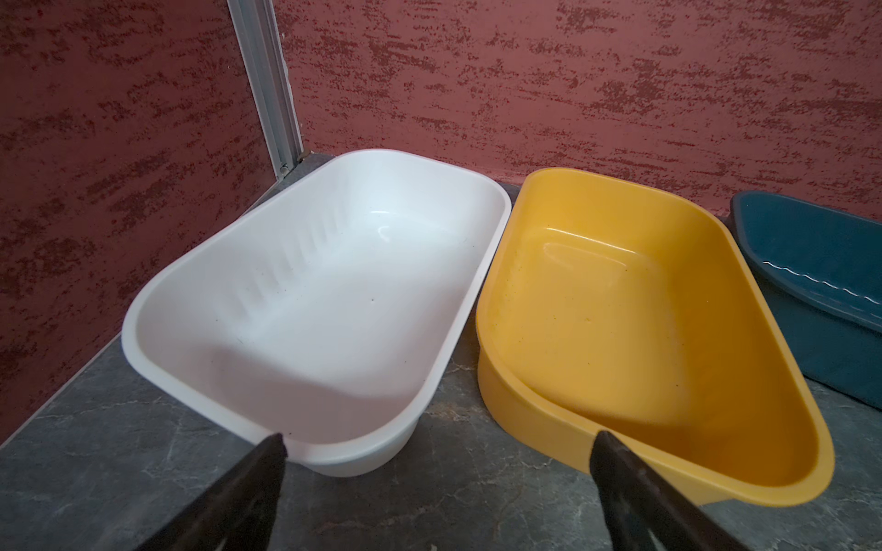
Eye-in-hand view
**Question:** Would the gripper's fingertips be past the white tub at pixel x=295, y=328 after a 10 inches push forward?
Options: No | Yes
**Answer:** Yes

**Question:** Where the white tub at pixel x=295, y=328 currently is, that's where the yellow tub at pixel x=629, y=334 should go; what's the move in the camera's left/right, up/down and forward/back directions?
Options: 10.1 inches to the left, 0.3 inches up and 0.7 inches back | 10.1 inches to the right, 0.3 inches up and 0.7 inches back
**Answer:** 10.1 inches to the left, 0.3 inches up and 0.7 inches back

